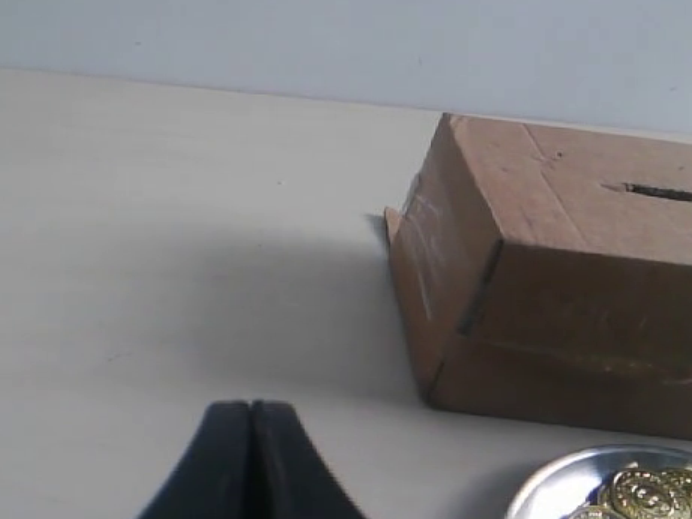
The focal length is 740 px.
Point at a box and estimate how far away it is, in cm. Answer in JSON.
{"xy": [560, 258], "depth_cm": 31.4}
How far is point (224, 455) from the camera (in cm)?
9.6
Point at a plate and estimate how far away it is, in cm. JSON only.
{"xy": [563, 483], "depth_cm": 33.1}
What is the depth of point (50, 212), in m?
0.469
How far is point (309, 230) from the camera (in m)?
0.490
